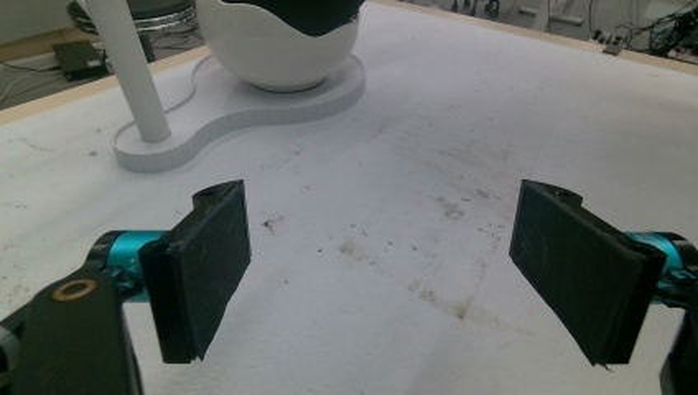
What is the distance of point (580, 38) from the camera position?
7.753 ft

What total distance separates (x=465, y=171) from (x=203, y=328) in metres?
0.229

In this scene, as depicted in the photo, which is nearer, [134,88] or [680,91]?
[134,88]

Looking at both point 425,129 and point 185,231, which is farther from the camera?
point 425,129

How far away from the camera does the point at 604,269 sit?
7.3cm

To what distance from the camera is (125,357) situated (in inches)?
1.89

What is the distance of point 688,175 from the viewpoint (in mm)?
275

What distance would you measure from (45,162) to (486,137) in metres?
0.339

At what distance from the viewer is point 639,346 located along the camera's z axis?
170 millimetres

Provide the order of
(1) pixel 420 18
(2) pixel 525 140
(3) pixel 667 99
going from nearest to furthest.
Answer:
(2) pixel 525 140 < (3) pixel 667 99 < (1) pixel 420 18

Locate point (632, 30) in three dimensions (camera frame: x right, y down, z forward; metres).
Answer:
(1.830, -1.080, 2.288)

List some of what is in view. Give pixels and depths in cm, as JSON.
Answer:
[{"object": "post", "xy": [124, 58], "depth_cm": 21.8}]

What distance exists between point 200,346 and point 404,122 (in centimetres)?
27.2

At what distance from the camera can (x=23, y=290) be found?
0.581 ft

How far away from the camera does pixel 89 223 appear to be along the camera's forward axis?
0.696 feet

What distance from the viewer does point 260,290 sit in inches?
7.21

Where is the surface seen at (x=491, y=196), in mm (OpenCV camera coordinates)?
(98, -1, 246)

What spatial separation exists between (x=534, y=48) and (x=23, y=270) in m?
0.561
